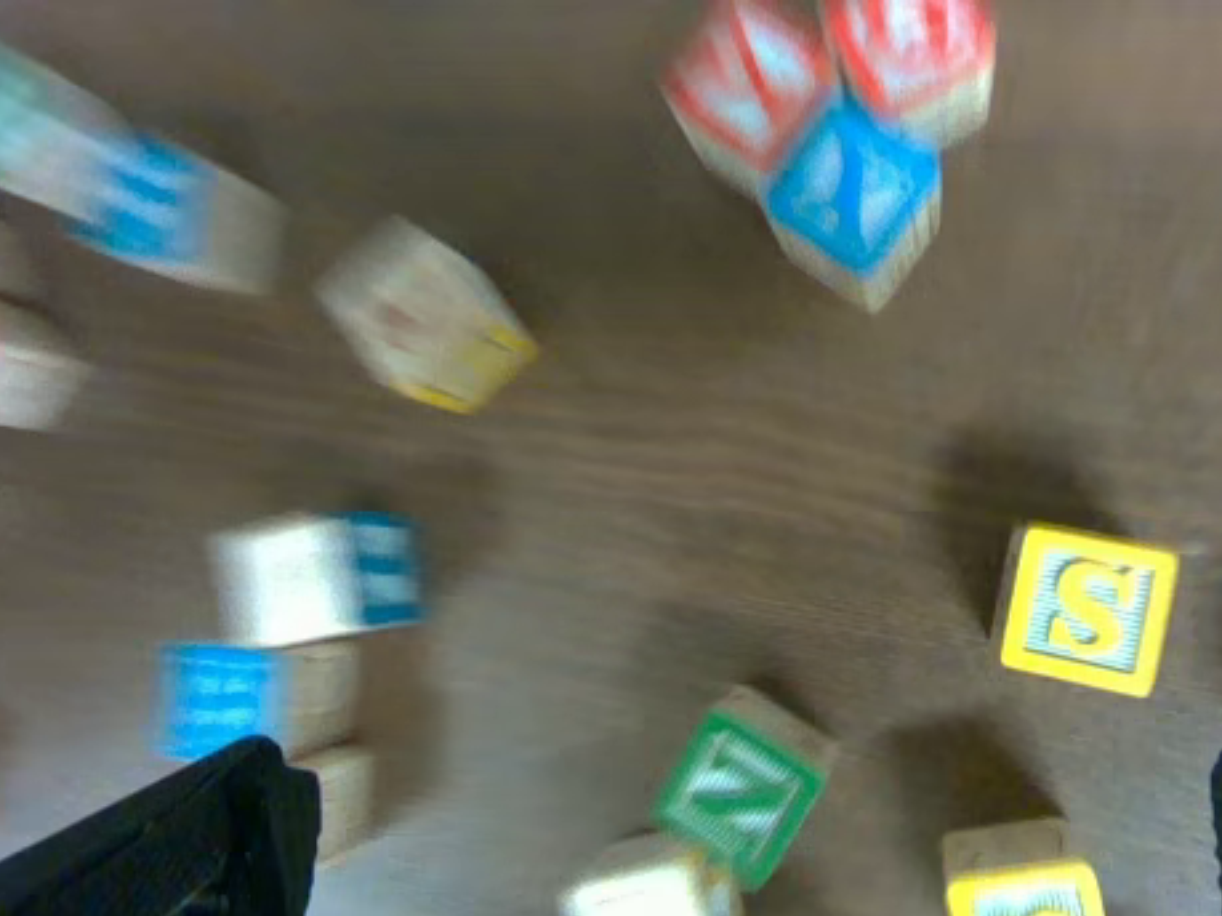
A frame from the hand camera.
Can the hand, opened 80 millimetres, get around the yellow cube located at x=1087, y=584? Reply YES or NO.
YES
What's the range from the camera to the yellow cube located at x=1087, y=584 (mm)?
about 179 millimetres
